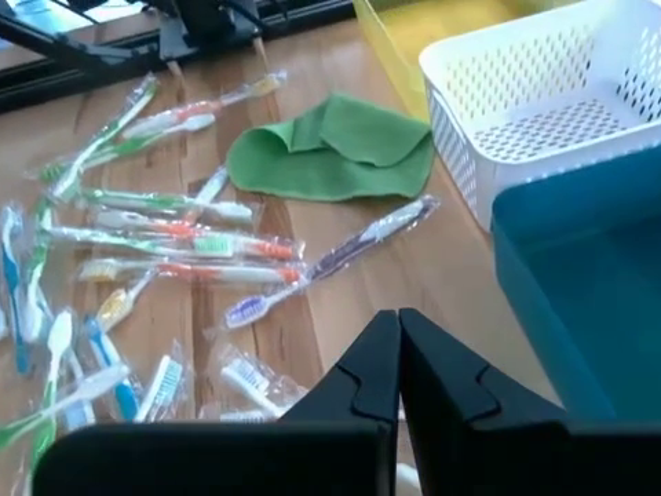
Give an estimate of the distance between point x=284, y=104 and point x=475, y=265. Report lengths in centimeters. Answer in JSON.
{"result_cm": 27.2}
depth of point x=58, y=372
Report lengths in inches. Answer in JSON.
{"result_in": 12.4}
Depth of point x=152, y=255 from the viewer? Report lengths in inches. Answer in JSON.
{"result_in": 14.5}
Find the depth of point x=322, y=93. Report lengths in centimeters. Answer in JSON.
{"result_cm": 47.3}
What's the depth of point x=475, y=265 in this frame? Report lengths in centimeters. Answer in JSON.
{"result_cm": 31.7}
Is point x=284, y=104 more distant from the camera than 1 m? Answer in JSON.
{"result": false}
